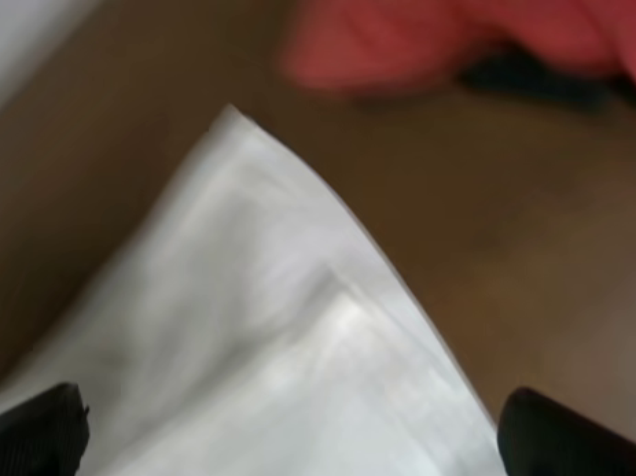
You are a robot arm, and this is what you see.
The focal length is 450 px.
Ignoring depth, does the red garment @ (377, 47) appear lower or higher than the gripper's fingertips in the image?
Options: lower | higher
higher
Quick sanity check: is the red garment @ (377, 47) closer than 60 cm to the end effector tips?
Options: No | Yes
Yes
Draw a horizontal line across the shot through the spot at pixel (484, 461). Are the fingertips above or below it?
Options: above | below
above
